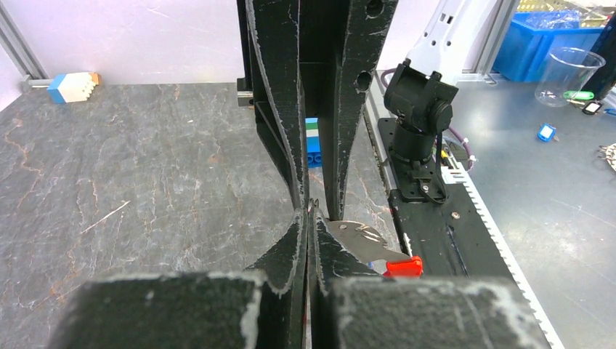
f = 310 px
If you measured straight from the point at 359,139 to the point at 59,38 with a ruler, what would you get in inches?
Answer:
26.2 inches.
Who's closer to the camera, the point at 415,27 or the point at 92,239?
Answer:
The point at 92,239.
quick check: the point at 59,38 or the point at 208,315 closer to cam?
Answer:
The point at 208,315.
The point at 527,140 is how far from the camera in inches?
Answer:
21.8 inches.
